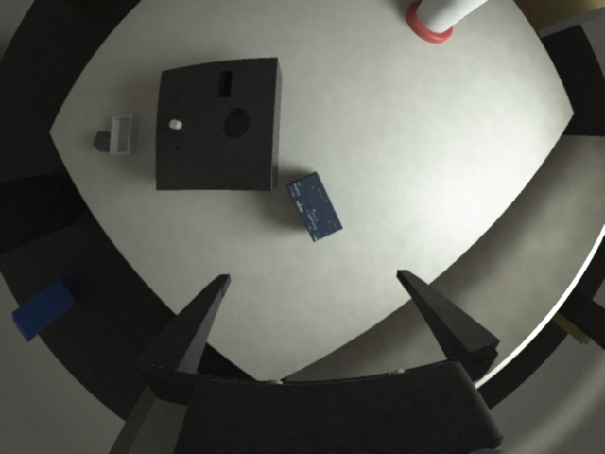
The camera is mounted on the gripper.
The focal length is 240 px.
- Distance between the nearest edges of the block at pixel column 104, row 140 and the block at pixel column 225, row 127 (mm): 149
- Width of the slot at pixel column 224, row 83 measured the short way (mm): 18
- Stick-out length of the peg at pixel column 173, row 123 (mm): 13
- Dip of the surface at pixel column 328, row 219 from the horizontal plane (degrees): 0
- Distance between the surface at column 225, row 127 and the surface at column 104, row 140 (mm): 253
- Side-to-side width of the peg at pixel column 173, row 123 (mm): 11
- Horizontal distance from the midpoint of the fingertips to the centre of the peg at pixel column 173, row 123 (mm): 208
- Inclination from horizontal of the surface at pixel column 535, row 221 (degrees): 90
